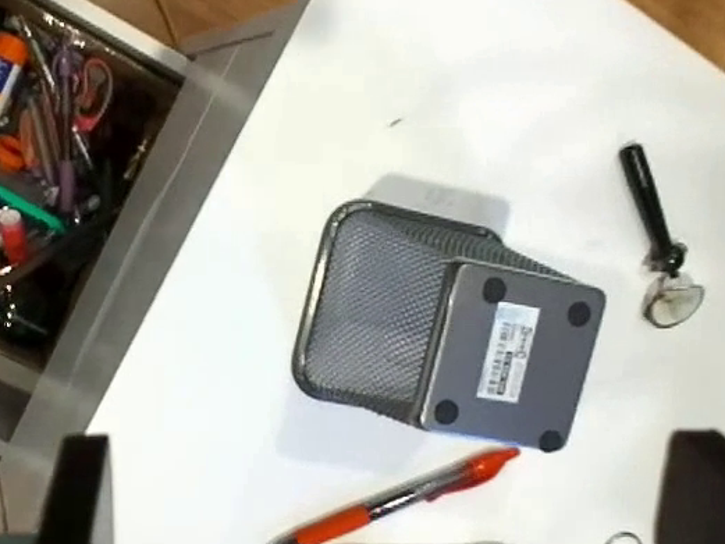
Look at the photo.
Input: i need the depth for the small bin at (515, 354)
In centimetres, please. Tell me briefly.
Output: Somewhere near 41.6 centimetres.
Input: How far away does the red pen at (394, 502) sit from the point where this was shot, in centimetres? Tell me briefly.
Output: 52.5 centimetres.
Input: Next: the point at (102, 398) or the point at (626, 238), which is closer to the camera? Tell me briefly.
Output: The point at (102, 398), by the look of it.
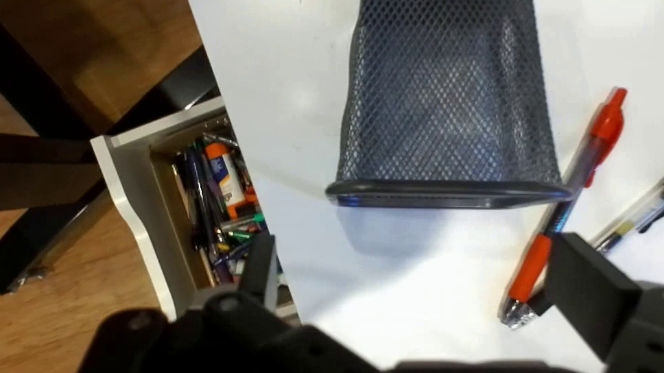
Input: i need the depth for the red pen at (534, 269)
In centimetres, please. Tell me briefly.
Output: Somewhere near 28.6 centimetres.
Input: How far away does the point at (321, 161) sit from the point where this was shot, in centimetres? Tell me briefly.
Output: 29.7 centimetres.
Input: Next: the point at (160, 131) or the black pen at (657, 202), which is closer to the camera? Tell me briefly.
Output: The black pen at (657, 202), by the look of it.
